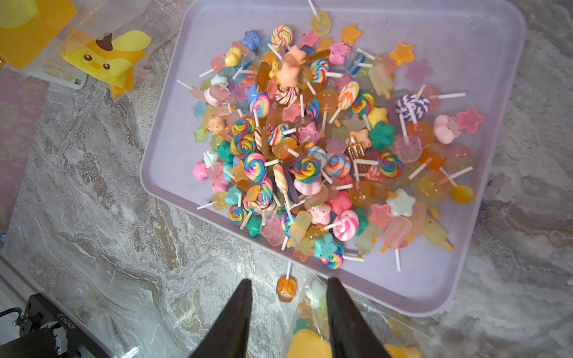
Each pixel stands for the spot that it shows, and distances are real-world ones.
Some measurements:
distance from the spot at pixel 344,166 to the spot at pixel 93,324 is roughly 42.9 centimetres
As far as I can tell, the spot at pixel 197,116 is 27.3 centimetres from the camera.
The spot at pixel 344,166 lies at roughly 19.4 centimetres from the camera.
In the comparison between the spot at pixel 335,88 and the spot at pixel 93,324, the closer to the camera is the spot at pixel 335,88.
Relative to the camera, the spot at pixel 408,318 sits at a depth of 18.3 centimetres.
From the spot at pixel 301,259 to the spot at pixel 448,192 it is 14.6 centimetres.
